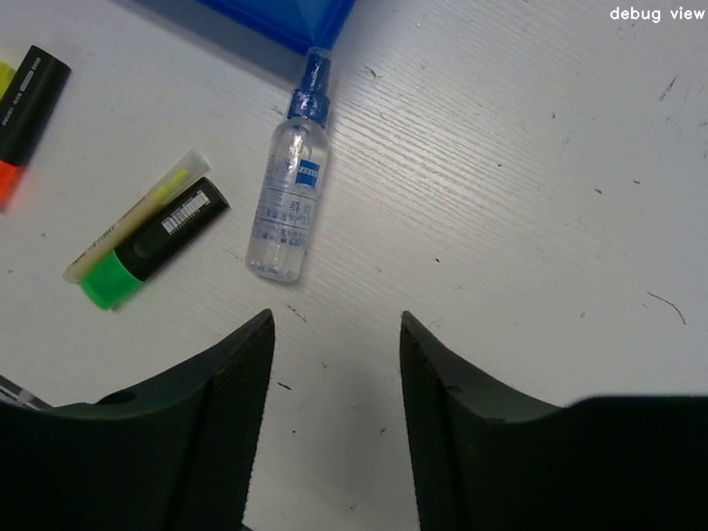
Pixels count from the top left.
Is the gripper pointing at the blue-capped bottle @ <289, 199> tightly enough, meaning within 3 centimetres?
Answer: Nope
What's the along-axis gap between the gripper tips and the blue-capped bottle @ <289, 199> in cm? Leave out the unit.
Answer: 10
